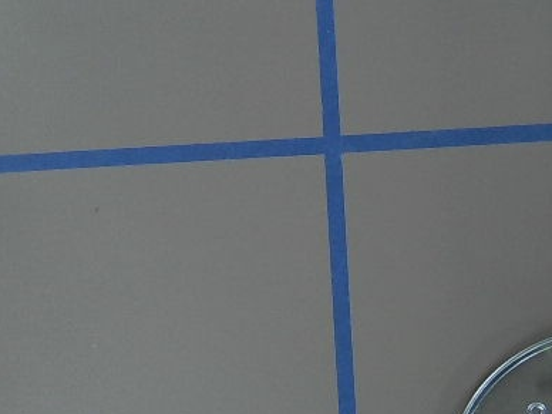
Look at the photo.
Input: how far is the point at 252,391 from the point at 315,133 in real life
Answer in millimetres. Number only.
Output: 156
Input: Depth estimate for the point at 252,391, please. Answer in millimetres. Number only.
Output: 386
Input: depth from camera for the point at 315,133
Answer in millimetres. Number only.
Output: 386
